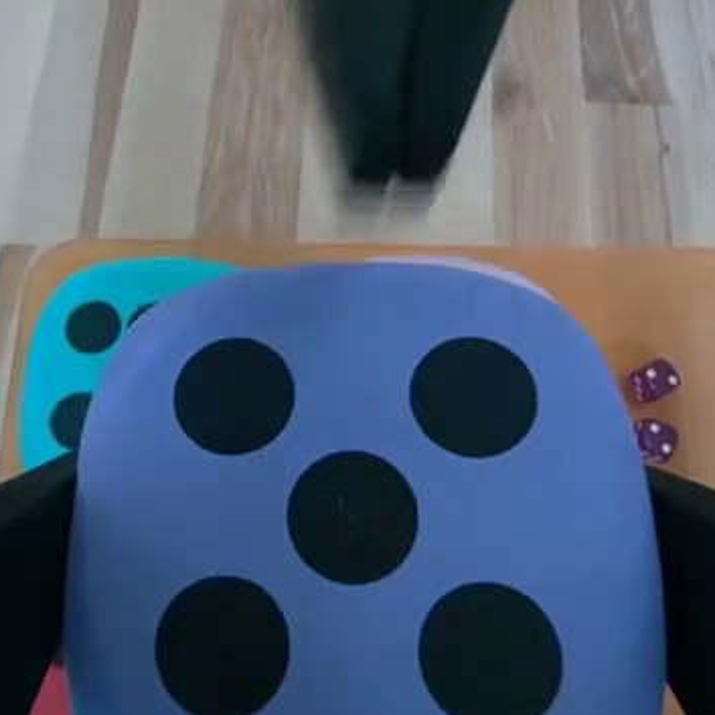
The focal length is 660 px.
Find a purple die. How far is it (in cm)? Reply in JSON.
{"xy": [655, 379], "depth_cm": 25.6}
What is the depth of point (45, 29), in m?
0.335
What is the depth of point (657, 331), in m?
0.271
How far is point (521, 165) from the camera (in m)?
0.300
